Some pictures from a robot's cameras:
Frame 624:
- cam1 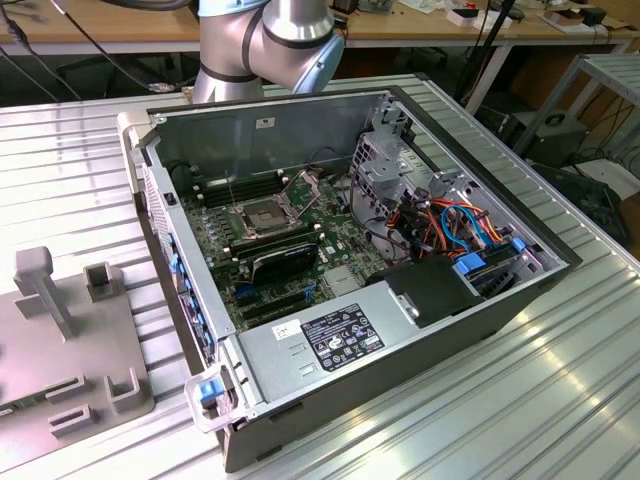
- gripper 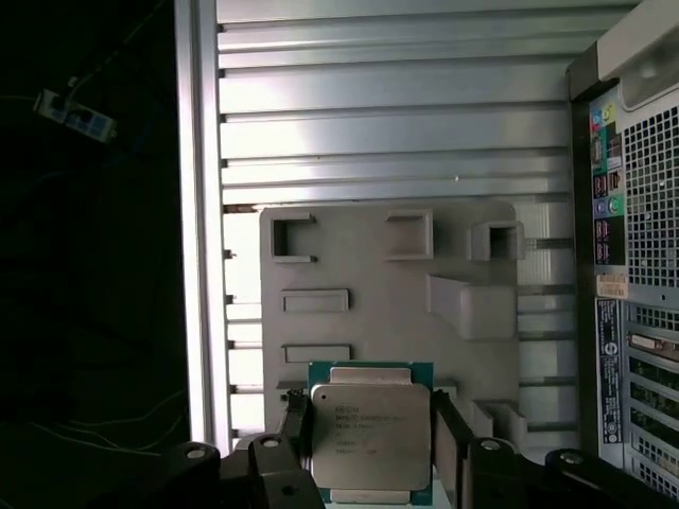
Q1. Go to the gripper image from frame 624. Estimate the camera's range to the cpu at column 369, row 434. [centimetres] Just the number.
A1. 14.3

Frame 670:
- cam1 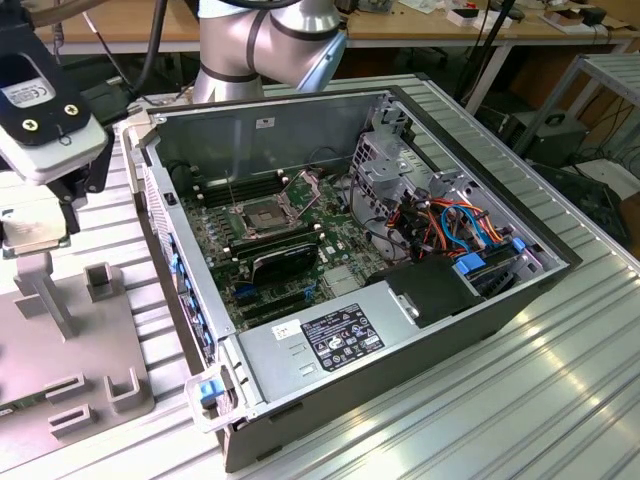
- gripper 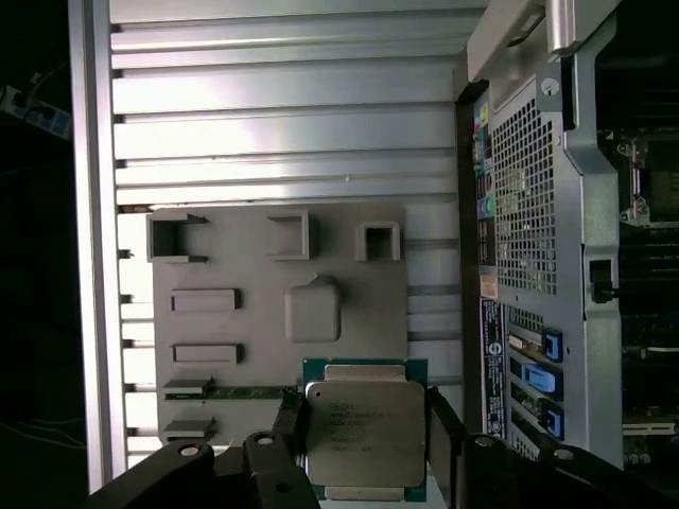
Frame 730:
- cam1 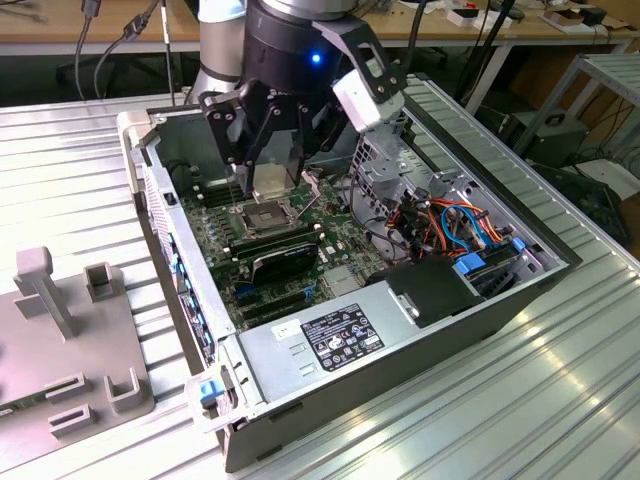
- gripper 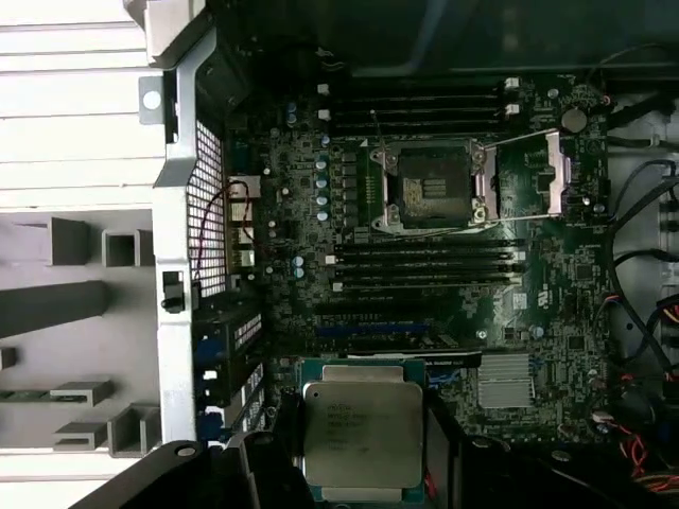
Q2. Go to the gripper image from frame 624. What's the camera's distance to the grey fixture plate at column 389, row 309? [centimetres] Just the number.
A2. 35.8

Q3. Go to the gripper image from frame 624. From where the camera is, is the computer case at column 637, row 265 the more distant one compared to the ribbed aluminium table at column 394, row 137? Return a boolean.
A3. False

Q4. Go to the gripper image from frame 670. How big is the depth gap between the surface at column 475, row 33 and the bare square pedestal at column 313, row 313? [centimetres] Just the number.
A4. 6.2

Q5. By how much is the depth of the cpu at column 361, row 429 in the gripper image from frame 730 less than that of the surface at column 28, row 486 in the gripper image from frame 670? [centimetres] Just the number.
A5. 110.5

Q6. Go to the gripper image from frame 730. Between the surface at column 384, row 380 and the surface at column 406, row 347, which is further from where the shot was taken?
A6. surface at column 406, row 347

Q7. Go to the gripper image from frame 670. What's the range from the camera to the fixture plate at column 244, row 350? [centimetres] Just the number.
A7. 36.2

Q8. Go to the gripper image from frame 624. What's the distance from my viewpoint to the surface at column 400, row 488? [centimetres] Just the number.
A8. 14.4

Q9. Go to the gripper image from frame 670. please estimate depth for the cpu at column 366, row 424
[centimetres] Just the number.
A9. 15.1

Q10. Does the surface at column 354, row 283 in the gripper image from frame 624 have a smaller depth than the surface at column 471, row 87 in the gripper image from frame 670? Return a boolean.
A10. False

